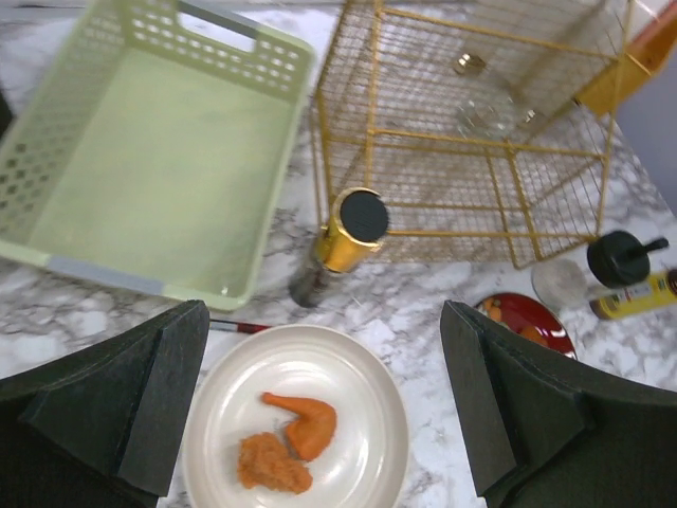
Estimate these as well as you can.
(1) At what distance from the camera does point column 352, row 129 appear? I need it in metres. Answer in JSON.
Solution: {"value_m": 0.521}
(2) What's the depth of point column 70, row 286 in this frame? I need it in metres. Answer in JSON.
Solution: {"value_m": 0.365}
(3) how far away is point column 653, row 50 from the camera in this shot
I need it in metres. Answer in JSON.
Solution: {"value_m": 0.469}
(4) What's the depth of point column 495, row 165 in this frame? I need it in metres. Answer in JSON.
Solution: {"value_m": 0.575}
